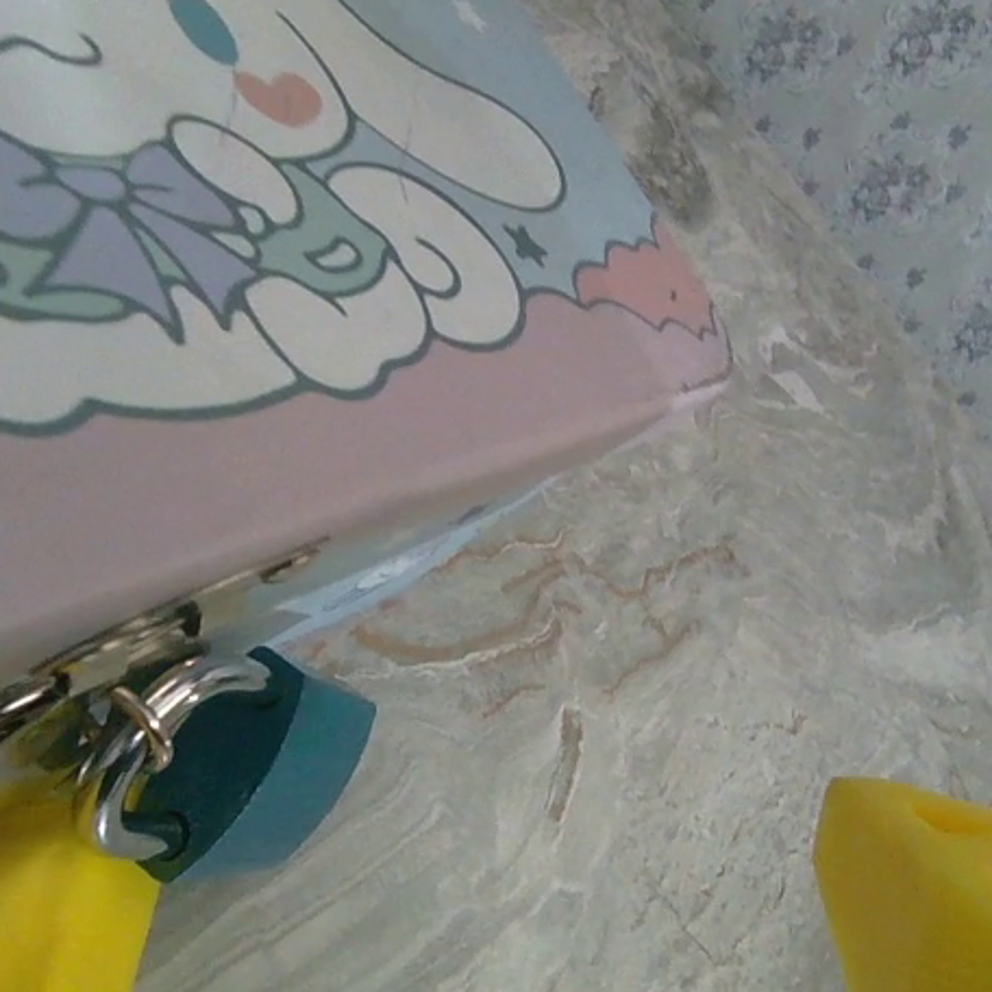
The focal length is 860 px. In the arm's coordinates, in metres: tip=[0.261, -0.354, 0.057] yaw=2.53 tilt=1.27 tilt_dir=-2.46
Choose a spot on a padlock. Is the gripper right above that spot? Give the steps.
Padlock: at (251, 762)
Where the gripper would land: (278, 903)
Offset right in the picture ≈ -0.024 m
Offset up in the picture ≈ 0.003 m
Picture right, in the arm's axes = (cos(yaw), sin(yaw)) = (cos(2.53), sin(2.53)) = (-0.819, 0.574)
Picture up, in the arm's axes = (-sin(yaw), cos(yaw)) = (-0.574, -0.819)
Move = offset right * picture right + offset up * picture up = -0.024 * (-0.819, 0.574) + 0.003 * (-0.574, -0.819) = (0.018, -0.016) m
Goal = tip + move = (0.261, -0.354) + (0.018, -0.016) = (0.279, -0.370) m
Length of the move = sqrt(0.018^2 + (-0.016)^2) = 0.024 m
Lined up (within 0.02 m)? 0.024 >= 0.02, so no
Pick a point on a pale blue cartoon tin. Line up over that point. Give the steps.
Pale blue cartoon tin: at (203, 310)
Where the gripper would land: (278, 903)
Offset right in the picture ≈ -0.052 m
Offset up in the picture ≈ 0.016 m
Picture right, in the arm's axes = (cos(yaw), sin(yaw)) = (cos(2.53), sin(2.53)) = (-0.819, 0.574)
Picture up, in the arm's axes = (-sin(yaw), cos(yaw)) = (-0.574, -0.819)
Move = offset right * picture right + offset up * picture up = -0.052 * (-0.819, 0.574) + 0.016 * (-0.574, -0.819) = (0.033, -0.043) m
Goal = tip + move = (0.261, -0.354) + (0.033, -0.043) = (0.294, -0.397) m
Length of the move = sqrt(0.033^2 + (-0.043)^2) = 0.054 m
Lined up before the move (within 0.02 m)? 0.054 >= 0.02, so no
